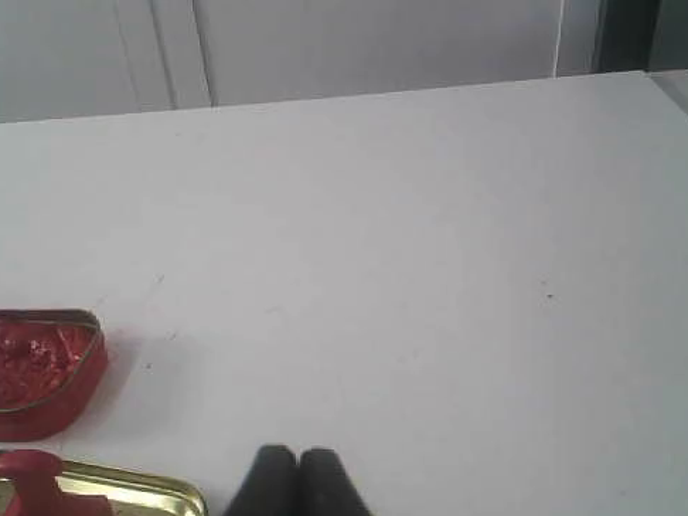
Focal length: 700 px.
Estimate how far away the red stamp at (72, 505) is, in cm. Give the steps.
Physical span ~ 4.2 cm
Edges: (7, 505), (109, 505)
Apparent span = 109 - 7 = 102 px
Depth = focal length * physical span / apparent span = 700 * 4.2 / 102 = 28.8 cm
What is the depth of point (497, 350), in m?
0.357
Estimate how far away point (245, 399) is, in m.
0.348
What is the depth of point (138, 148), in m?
0.604
